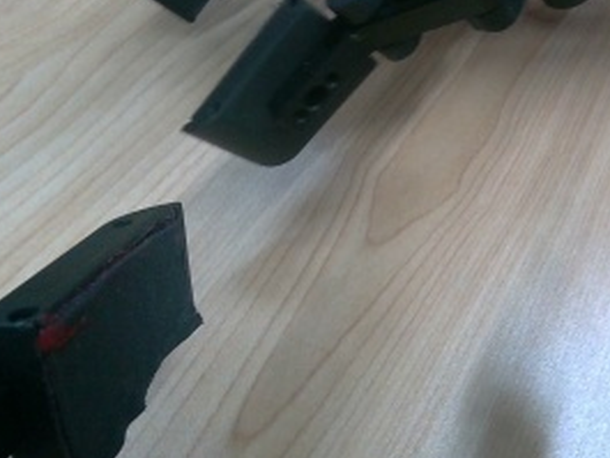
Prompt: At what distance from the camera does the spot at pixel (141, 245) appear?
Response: The spot at pixel (141, 245) sits about 7.9 cm away.

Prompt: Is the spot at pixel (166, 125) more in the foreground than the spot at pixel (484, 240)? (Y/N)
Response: N.

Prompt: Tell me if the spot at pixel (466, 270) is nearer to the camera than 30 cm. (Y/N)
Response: Y.

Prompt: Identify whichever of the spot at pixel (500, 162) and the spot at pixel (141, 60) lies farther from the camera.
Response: The more distant is the spot at pixel (141, 60).

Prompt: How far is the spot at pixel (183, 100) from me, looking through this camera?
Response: Its depth is about 17.1 cm.

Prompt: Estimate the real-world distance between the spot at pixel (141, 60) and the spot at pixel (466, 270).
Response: ~13.2 cm

